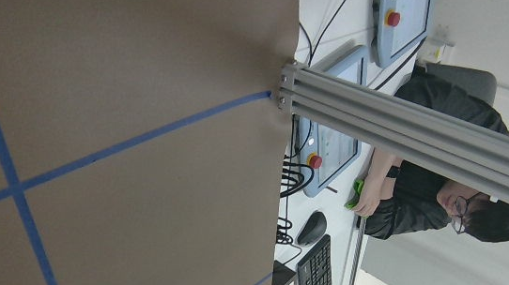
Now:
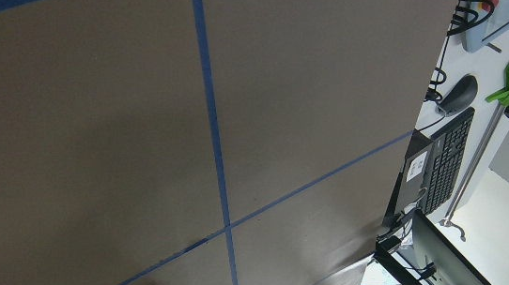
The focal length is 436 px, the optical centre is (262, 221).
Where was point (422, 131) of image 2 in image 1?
[286, 264]
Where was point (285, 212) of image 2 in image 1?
out of view
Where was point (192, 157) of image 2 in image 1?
out of view
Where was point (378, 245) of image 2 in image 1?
out of view
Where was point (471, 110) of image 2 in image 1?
[327, 236]
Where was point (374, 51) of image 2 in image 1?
[217, 222]
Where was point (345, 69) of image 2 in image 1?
[192, 241]
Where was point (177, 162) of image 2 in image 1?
out of view
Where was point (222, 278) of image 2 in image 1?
out of view
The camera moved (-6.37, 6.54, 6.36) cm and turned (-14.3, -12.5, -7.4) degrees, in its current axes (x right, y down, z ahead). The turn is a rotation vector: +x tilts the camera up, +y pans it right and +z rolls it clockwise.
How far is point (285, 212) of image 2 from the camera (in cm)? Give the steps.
In image 1: out of view, so can't triangulate
Depth ≈ 74.1 cm
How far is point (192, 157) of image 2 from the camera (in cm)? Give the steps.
In image 1: out of view, so can't triangulate
Depth ≈ 52.4 cm
